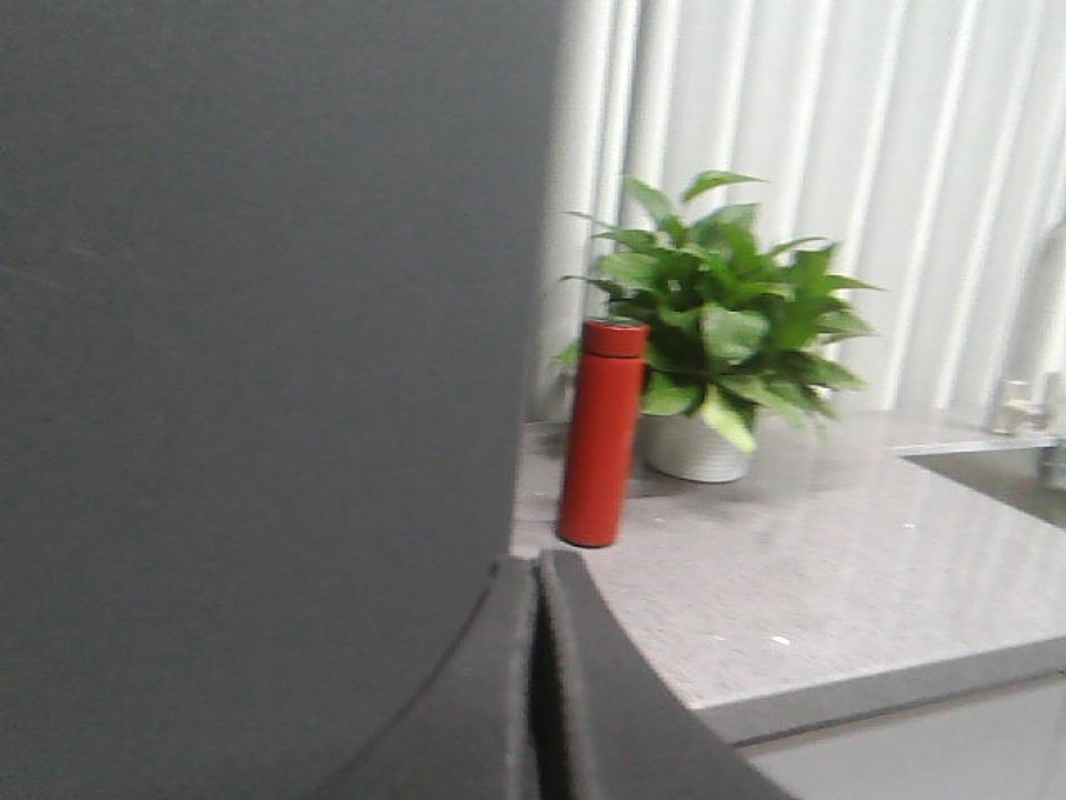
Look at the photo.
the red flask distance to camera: 77.5 centimetres
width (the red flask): 6.1 centimetres
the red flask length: 22.7 centimetres
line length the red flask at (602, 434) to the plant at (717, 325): 19.3 centimetres
